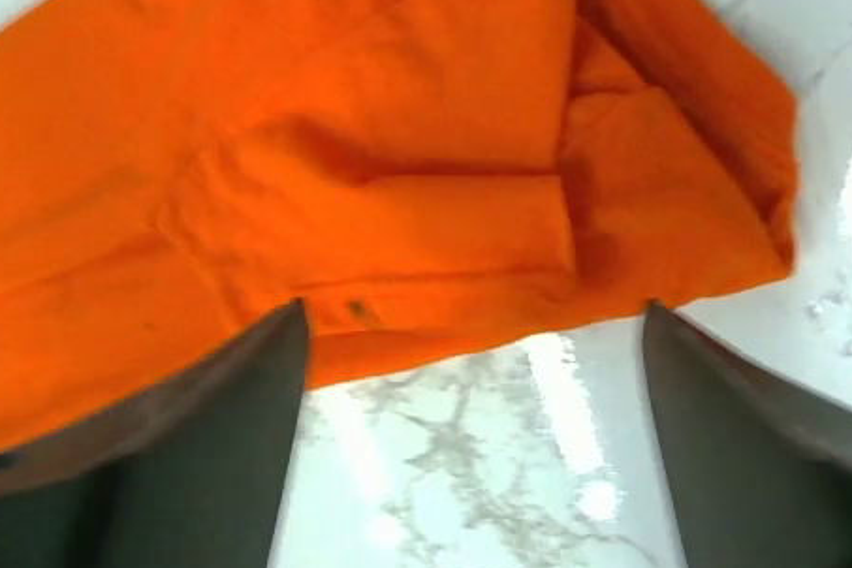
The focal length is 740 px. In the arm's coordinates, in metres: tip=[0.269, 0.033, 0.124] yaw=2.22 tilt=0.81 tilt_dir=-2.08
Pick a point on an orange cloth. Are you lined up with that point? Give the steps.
Orange cloth: at (407, 81)
Where the gripper would land, going straight down: (586, 247)
Gap right in the image ≈ -0.067 m
Gap up in the image ≈ 0.054 m
Image right, in the arm's axes = (cos(yaw), sin(yaw)) = (cos(2.22), sin(2.22)) = (-0.605, 0.797)
Image up, in the arm's axes = (-sin(yaw), cos(yaw)) = (-0.797, -0.605)
Move = gap right * image right + gap up * image up = -0.067 * (-0.605, 0.797) + 0.054 * (-0.797, -0.605) = (-0.003, -0.086) m
Target = tip + move = (0.269, 0.033) + (-0.003, -0.086) = (0.266, -0.053) m
Distance to move = sqrt((-0.003)^2 + (-0.086)^2) = 0.086 m
Lined up (within 0.02 m)? 0.086 >= 0.02, so no
